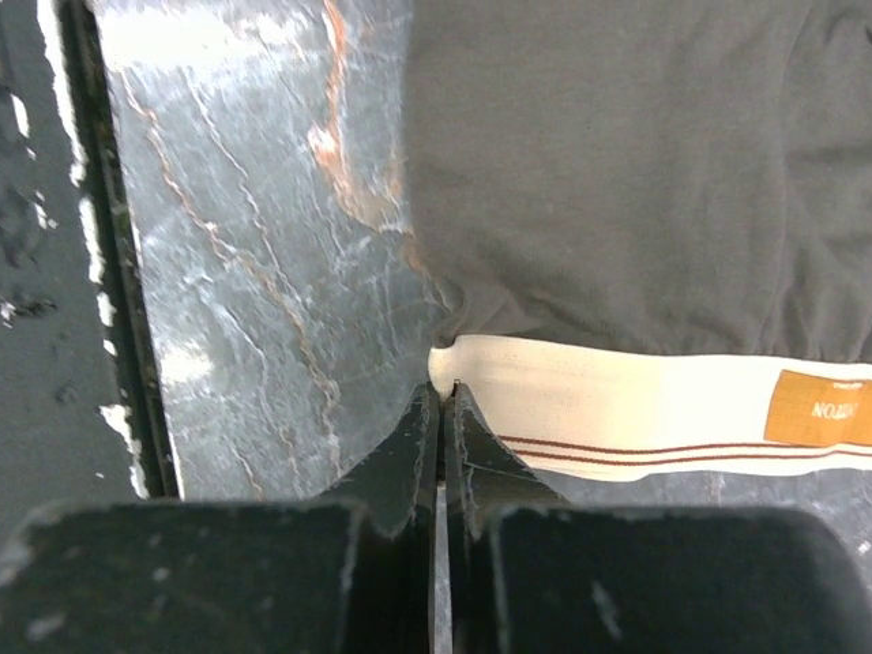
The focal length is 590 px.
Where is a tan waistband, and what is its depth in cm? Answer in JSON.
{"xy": [611, 416], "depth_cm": 16.7}
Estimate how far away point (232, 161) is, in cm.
13.0
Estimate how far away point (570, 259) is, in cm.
15.7
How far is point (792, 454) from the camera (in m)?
0.188
